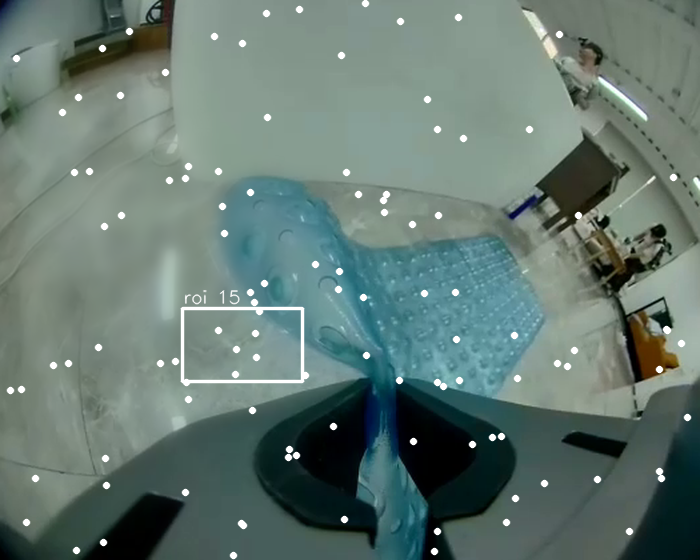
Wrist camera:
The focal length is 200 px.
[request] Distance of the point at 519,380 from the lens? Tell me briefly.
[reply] The depth is 38.6 centimeters.
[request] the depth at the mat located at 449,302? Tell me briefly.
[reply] The mat located at 449,302 sits about 42.8 centimeters away.
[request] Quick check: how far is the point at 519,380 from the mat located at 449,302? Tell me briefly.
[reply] I get 30.1 centimeters.
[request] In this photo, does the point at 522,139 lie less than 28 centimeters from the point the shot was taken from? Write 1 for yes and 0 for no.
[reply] 0
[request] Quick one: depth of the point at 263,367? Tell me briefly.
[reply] Estimated at 26.4 centimeters.
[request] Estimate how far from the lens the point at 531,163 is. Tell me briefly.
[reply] Roughly 57.8 centimeters.
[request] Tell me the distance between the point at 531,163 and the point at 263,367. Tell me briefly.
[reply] Straight line: 112.3 centimeters.
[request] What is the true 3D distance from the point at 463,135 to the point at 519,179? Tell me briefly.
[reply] Somewhere around 51.5 centimeters.
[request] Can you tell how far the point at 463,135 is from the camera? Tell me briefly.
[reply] About 43.3 centimeters from the camera.
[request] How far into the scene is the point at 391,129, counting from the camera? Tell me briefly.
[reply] I'd estimate 39.2 centimeters.
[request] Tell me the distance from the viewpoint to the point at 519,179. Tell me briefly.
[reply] Close to 66.9 centimeters.
